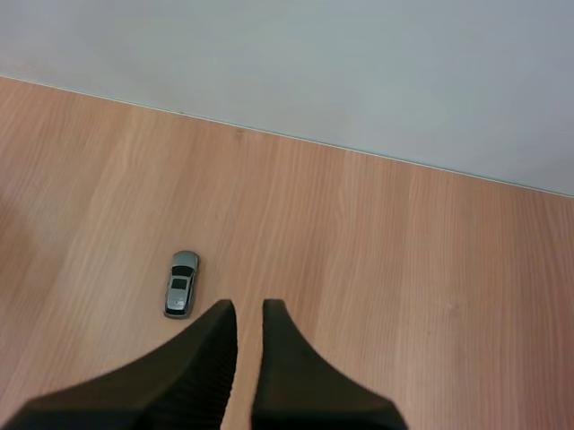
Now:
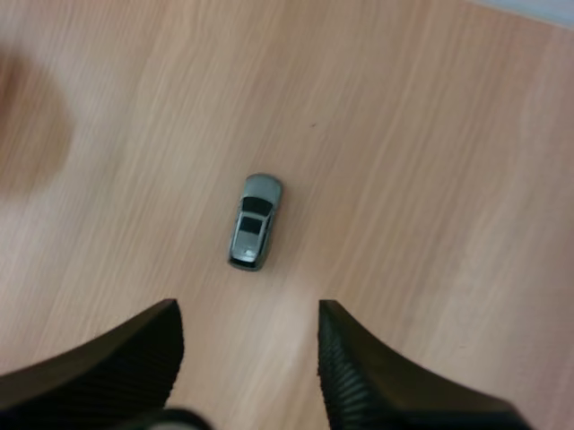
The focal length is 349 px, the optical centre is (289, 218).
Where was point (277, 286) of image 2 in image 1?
hidden
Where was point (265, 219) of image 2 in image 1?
[188, 278]
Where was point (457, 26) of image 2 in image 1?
[295, 152]
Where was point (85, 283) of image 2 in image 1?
[42, 356]
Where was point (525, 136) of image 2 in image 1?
[343, 208]
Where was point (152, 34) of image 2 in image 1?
[99, 169]
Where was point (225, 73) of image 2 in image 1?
[153, 190]
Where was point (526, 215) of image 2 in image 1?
[354, 253]
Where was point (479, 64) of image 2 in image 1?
[310, 172]
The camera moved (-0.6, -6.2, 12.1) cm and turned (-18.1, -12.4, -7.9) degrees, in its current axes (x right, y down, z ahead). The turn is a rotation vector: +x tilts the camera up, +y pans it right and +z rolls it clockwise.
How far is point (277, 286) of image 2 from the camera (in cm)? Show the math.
Match in image 1: hidden, so can't triangulate
Depth ≈ 25.0 cm
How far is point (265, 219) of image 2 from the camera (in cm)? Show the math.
Match in image 1: (188, 278)
Lens distortion: small
Without the rotation = (188, 278) rotated by (18.1, 12.4, 7.9) degrees = (267, 158)
Parallax in y = 158 - 219 = -61 px
Pixels from centre = 158 - 218 = -60 px
Depth = (focal length · move down - pixels from centre · move ahead) / parallax = (349 · (-6.2) - (-60) · 12.1) / (-61) = (-2163.8 - (-726)) / (-61) = -1437.8 / (-61) = 23.6 cm
